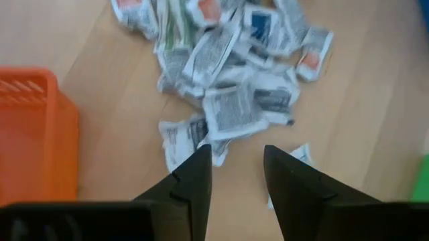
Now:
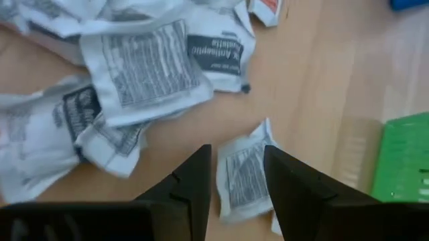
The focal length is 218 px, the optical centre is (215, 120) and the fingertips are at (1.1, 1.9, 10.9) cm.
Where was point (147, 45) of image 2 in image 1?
[232, 98]
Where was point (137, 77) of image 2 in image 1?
[227, 115]
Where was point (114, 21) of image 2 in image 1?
[218, 88]
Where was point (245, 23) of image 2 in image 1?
[293, 80]
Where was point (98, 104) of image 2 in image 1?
[207, 128]
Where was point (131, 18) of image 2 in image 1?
[226, 85]
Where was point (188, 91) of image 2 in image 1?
[253, 123]
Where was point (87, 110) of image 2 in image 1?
[201, 131]
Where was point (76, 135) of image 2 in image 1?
[197, 143]
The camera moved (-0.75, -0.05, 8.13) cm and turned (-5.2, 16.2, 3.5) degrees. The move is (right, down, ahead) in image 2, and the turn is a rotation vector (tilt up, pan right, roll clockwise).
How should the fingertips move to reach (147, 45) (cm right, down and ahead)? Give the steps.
Match in image 1: (232, 98)
Lens distortion: small
With the camera's turn undone = (232, 98) rotated by (5.2, -16.2, -3.5) degrees = (167, 78)
Disparity in y = 78 - 45 = 33 px
Pixels from centre = 78 - 120 = -42 px
Depth = (focal length * move down - pixels from centre * move ahead) / disparity = (218 * (-0.05) - (-42) * 8.13) / 33 = (-10.9 - (-341.46)) / 33 = 330.56 / 33 = 10.0 cm
Right of the camera = (x - centre x) * depth / focal length = (147 - 215) * 10.0 / 218 = -3.1 cm
Down from the camera = (y - centre y) * depth / focal length = (45 - 120) * 10.0 / 218 = -3.4 cm
Offset = (right, down, depth) - fingertips = (-3.1, -3.4, 10.0) - (1.1, 1.9, 10.9) = (-4.2, -5.3, -0.9) cm
If I closed now, would that point be between the fingertips? no
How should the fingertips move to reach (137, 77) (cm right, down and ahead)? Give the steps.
Match in image 1: (227, 115)
Lens distortion: small
With the camera's turn undone = (227, 115) rotated by (5.2, -16.2, -3.5) degrees = (163, 96)
Disparity in x = 163 - 137 = 26 px
Pixels from centre = 163 - 215 = -52 px
Depth = (focal length * move right - pixels from centre * move ahead) / disparity = (218 * (-0.75) - (-52) * 8.13) / 26 = (-163.5 - (-422.76)) / 26 = 259.26 / 26 = 10.0 cm
Right of the camera = (x - centre x) * depth / focal length = (137 - 215) * 10.0 / 218 = -3.6 cm
Down from the camera = (y - centre y) * depth / focal length = (77 - 120) * 10.0 / 218 = -2.0 cm
Offset = (right, down, depth) - fingertips = (-3.6, -2.0, 10.0) - (1.1, 1.9, 10.9) = (-4.7, -3.9, -0.9) cm
If I closed now, would that point be between the fingertips? no
